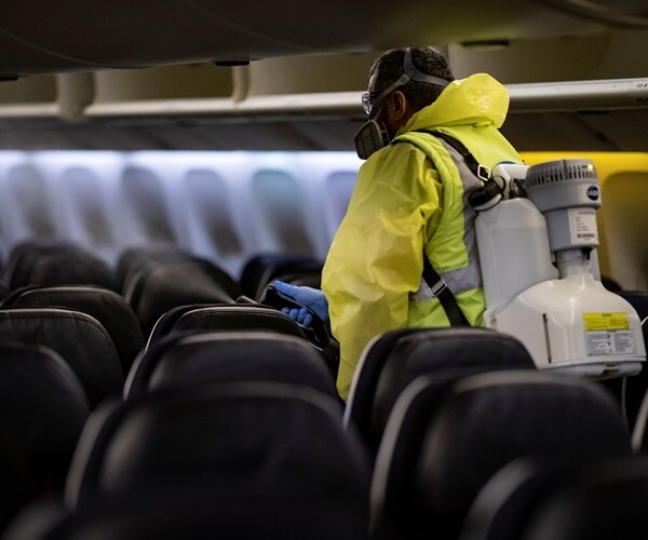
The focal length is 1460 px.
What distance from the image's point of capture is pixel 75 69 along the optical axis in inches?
275

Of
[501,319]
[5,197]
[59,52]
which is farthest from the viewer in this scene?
[5,197]

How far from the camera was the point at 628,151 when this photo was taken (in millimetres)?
10086

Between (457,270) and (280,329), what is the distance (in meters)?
0.83

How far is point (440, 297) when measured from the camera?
5137 millimetres

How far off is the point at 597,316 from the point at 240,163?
12.3 meters

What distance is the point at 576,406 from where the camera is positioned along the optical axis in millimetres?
3275

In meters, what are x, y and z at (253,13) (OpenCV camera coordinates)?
(-0.26, -0.95, 5.45)

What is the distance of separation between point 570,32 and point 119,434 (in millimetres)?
2925

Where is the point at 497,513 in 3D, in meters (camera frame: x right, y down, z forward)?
(0.28, 0.39, 2.35)

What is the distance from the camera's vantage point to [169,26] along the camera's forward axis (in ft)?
19.1

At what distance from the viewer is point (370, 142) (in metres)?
5.52

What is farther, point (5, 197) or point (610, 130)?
point (5, 197)

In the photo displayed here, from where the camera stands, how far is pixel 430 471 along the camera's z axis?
312 cm

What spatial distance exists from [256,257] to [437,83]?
31.1 ft

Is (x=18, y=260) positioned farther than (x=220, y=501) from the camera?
Yes

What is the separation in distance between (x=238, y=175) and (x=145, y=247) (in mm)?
1826

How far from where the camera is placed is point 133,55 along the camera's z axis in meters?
6.48

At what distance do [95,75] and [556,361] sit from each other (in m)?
10.4

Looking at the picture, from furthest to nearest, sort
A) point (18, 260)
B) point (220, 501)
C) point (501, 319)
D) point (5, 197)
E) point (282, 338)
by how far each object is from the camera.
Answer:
point (5, 197) → point (18, 260) → point (501, 319) → point (282, 338) → point (220, 501)

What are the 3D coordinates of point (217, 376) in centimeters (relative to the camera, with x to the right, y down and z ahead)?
(-28, 28, 382)

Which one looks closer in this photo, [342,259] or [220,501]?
[220,501]

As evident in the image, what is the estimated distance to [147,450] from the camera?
2797 millimetres
